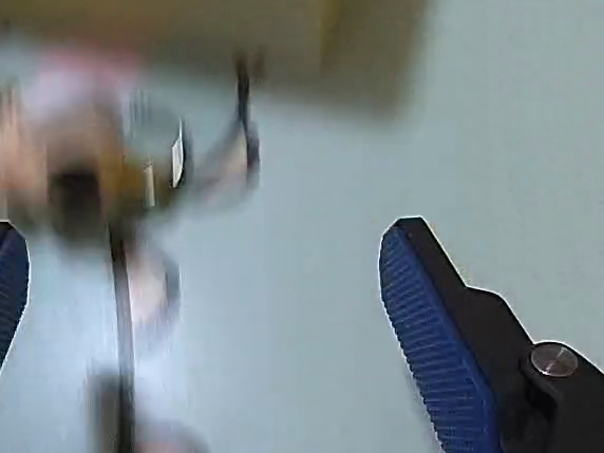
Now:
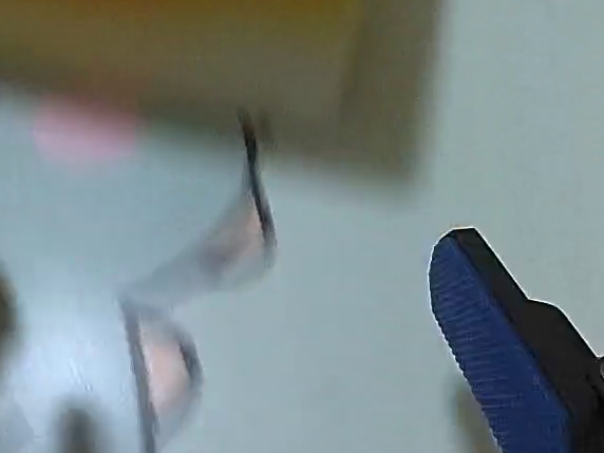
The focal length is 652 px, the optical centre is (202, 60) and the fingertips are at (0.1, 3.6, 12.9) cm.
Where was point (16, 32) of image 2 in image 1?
out of view
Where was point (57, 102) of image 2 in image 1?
[62, 48]
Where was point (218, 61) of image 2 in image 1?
[208, 1]
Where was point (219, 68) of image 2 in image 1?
[210, 7]
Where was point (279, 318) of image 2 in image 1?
[262, 247]
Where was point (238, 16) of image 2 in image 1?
out of view
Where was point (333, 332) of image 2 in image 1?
[312, 260]
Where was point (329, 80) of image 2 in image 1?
[313, 17]
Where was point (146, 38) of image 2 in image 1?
out of view
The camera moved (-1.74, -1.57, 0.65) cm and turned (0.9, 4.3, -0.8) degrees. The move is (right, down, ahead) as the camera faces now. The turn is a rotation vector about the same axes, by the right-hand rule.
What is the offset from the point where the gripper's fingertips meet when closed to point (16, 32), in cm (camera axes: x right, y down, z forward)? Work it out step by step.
Match in image 1: out of view, so can't triangulate
Depth by eye ≈ 21.0 cm
Right of the camera ≈ -6.2 cm
Down from the camera ≈ -0.9 cm
Offset = (right, down, depth) - fingertips = (-6.2, -0.9, 21.0) - (0.1, 3.6, 12.9) = (-6.3, -4.5, 8.1) cm
Would the fingertips close on that exact spot? no
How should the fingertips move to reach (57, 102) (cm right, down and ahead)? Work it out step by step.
Match in image 1: (62, 48)
Lens distortion: small
Corrected for the turn = (62, 48) rotated by (-0.9, -4.3, 0.8) degrees = (10, 56)
Shift in x = 10 - 57 = -47 px
Pixels from centre = 10 - 202 = -192 px
Depth = (focal length · move right - pixels from centre · move ahead) / shift = (652 · (-1.74) - (-192) · 0.65) / (-47) = (-1134.48 - (-124.8)) / (-47) = -1009.68 / (-47) = 21.5 cm
Right of the camera = (x - centre x) · depth / focal length = (57 - 202) · 21.5 / 652 = -4.8 cm
Down from the camera = (y - centre y) · depth / focal length = (102 - 60) · 21.5 / 652 = 1.4 cm
Offset = (right, down, depth) - fingertips = (-4.8, 1.4, 21.5) - (0.1, 3.6, 12.9) = (-4.9, -2.2, 8.6) cm
Would the fingertips close on that exact spot? no
